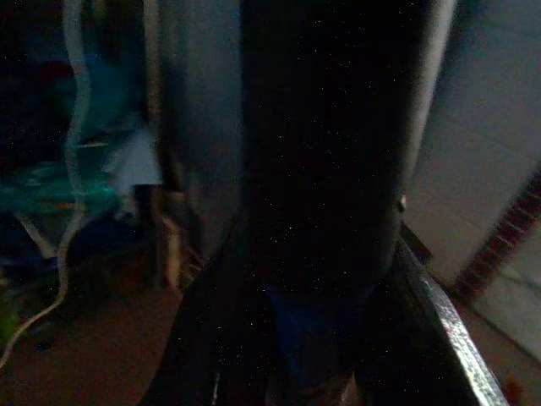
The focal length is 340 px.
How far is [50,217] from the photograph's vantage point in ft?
2.238

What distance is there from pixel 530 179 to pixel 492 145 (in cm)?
12.1

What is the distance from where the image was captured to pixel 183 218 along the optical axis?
924 mm

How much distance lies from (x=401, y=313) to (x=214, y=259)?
36 mm

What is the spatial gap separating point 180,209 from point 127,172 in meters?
0.282

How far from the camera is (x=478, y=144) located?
0.924 m

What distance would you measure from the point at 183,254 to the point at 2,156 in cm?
46.5

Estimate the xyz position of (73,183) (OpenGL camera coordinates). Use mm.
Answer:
(-346, 31, -598)

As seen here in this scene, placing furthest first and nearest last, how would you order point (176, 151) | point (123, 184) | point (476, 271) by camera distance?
1. point (476, 271)
2. point (176, 151)
3. point (123, 184)

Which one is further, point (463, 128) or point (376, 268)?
point (463, 128)

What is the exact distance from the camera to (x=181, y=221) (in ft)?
2.998

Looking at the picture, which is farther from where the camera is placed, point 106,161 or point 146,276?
point 146,276

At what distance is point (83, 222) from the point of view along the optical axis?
62.9cm

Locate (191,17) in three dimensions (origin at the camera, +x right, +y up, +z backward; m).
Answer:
(-0.146, 0.340, -0.631)

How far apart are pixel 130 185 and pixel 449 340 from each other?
2.159 ft

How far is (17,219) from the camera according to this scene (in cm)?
67.2

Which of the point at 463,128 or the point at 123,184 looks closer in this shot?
the point at 123,184

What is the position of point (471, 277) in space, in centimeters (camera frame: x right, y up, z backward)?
(63.3, -24.0, -107.7)

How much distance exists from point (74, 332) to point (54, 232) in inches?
13.83

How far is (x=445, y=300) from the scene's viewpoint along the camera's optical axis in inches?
2.45

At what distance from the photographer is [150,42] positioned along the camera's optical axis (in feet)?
2.123

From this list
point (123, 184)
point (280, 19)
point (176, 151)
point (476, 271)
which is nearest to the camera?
point (280, 19)

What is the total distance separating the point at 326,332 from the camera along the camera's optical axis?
0.063m
